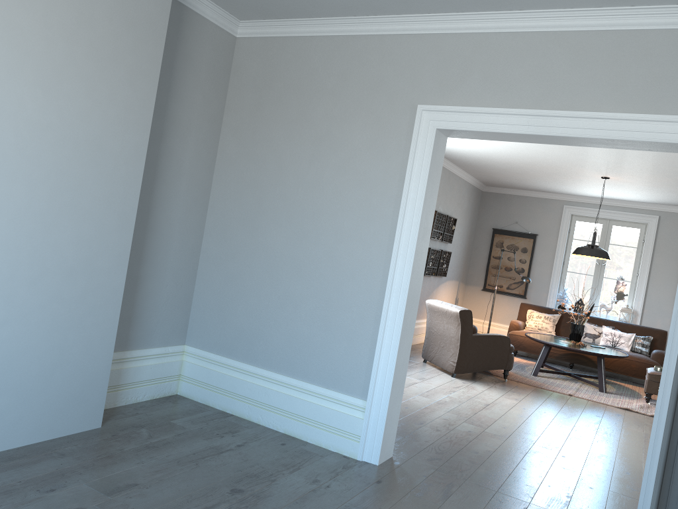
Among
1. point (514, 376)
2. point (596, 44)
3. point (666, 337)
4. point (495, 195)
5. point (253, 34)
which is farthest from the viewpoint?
point (495, 195)

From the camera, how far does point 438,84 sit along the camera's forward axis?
3559 millimetres

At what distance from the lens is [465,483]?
138 inches

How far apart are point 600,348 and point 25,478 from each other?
23.6 feet

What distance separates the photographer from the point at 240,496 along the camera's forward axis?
2845 mm

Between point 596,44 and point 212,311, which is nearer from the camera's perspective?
point 596,44

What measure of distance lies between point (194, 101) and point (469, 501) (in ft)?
10.1

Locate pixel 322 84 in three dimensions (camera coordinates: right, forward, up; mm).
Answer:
(-113, 3946, 1116)

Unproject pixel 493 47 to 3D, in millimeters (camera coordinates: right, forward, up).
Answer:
(900, 3416, 1182)

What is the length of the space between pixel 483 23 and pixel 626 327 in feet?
22.9

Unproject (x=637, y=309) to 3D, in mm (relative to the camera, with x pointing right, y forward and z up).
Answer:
(4765, 9379, -944)

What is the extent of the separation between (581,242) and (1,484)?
9263 millimetres

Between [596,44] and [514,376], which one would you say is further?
[514,376]

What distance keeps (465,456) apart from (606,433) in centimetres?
205

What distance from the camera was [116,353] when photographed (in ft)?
12.4

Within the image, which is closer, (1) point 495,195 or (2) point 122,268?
(2) point 122,268

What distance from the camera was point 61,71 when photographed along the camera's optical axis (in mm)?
2855

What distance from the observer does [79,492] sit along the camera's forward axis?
8.58 feet

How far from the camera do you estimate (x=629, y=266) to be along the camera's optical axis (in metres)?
9.52

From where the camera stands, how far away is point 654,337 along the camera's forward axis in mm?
8708

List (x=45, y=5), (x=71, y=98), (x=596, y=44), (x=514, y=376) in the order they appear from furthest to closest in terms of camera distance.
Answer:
1. (x=514, y=376)
2. (x=596, y=44)
3. (x=71, y=98)
4. (x=45, y=5)

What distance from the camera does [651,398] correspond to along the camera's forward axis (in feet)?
22.9

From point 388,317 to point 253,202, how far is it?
131cm
